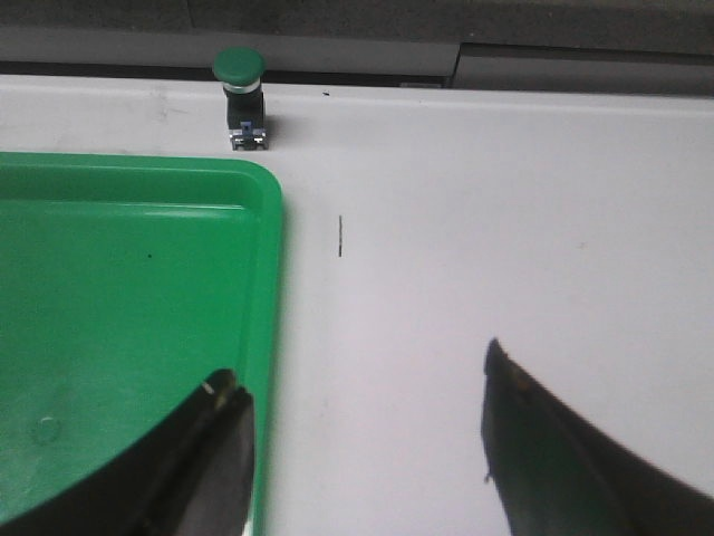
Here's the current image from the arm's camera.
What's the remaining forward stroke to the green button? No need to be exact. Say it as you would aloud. Thirty-three centimetres.
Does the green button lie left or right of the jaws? Left.
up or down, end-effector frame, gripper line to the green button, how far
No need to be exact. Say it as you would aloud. Up six centimetres.
